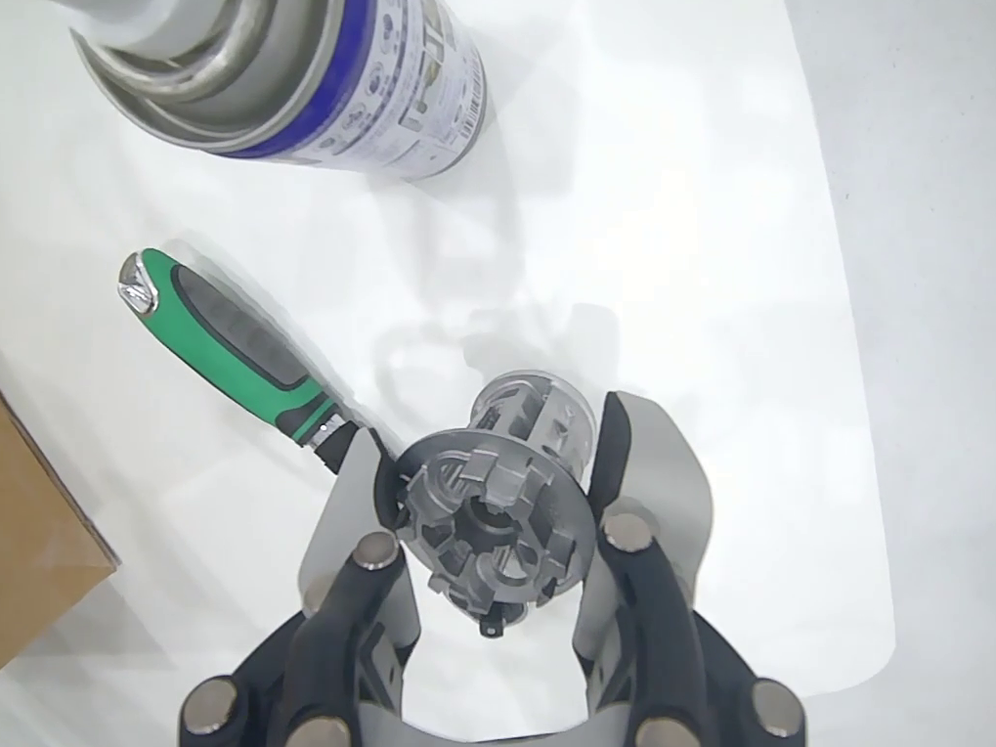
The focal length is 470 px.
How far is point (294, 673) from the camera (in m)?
0.067
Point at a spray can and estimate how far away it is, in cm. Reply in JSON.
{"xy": [239, 24], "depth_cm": 5.2}
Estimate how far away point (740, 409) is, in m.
0.165
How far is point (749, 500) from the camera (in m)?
0.180
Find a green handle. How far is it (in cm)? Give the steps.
Location: (213, 333)
Opposite edges: (126, 260), (322, 424)
Size in the image = sqrt((322 - 126)^2 + (424 - 260)^2) = 256 px
Physical size ≈ 8.5 cm
Depth = focal length * physical size / size in the image = 470 * 8.5 / 256 = 15.6 cm
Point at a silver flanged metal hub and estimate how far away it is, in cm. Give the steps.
Location: (500, 519)
Opposite edges: (404, 496), (584, 498)
Size in the image = sqrt((584 - 404)^2 + (498 - 496)^2) = 180 px
Physical size ≈ 4.1 cm
Depth = focal length * physical size / size in the image = 470 * 4.1 / 180 = 10.7 cm
